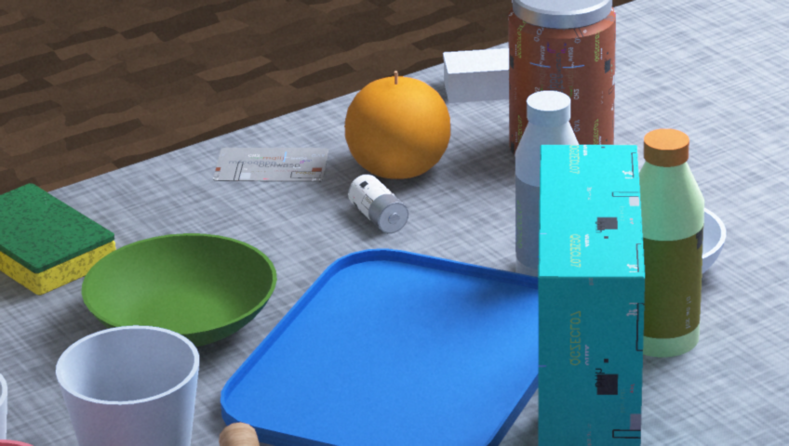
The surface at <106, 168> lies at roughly 12.0 ft from the camera.
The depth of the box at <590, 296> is 4.5 ft.
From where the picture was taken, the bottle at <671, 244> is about 5.3 ft away.
